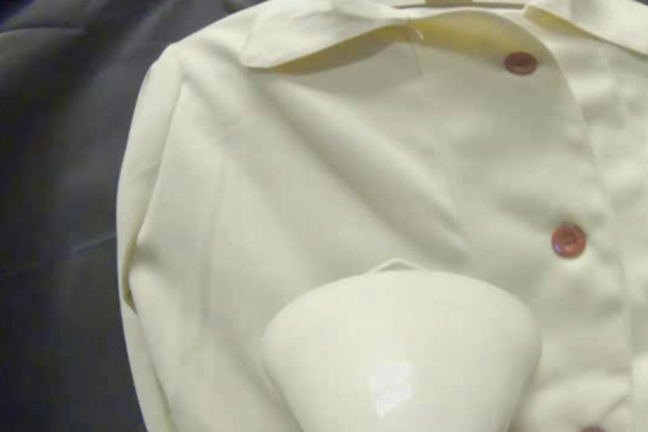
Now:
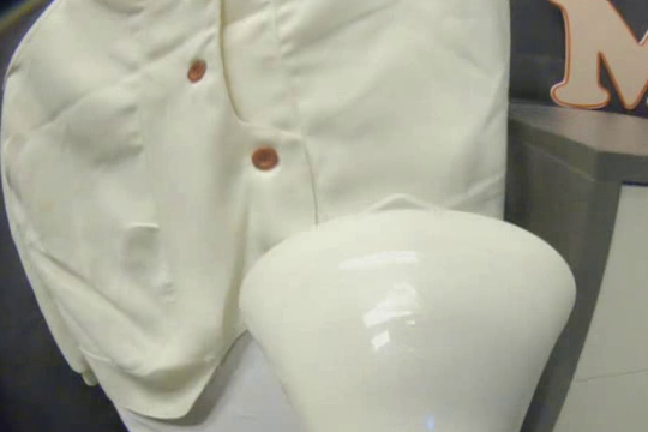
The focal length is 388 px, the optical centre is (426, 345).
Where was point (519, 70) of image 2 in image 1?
out of view
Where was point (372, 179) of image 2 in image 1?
out of view
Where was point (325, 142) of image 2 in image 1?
out of view
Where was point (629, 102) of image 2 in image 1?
out of view
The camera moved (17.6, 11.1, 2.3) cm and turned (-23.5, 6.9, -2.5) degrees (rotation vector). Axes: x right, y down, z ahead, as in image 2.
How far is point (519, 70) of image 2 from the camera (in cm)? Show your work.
In image 1: out of view, so can't triangulate
Depth by eye ≈ 44.1 cm
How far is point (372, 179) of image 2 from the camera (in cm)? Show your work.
In image 1: out of view, so can't triangulate
Depth by eye ≈ 19.0 cm
